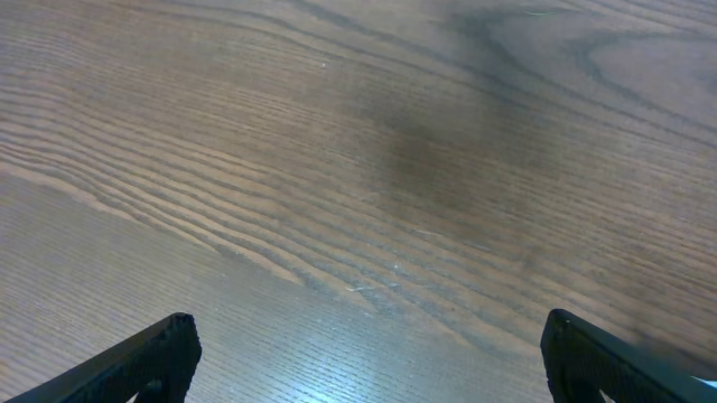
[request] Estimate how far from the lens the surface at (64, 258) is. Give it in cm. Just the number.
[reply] 31.0
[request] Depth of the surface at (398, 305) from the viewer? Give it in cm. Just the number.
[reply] 27.2
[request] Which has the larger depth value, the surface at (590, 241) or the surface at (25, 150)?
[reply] surface at (25, 150)
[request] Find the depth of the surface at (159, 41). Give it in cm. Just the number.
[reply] 34.4
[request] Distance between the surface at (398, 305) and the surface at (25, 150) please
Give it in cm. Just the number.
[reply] 36.9
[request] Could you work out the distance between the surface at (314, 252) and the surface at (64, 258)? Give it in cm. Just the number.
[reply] 22.0
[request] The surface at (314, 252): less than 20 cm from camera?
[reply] Nope.
